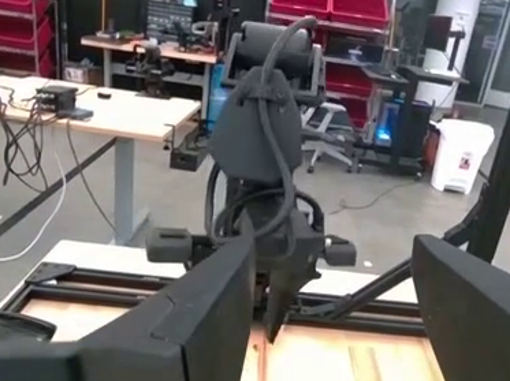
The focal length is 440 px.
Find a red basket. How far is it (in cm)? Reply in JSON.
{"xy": [358, 8], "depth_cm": 450.8}
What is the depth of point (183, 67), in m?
4.471
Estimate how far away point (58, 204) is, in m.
2.741
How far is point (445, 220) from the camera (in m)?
3.463
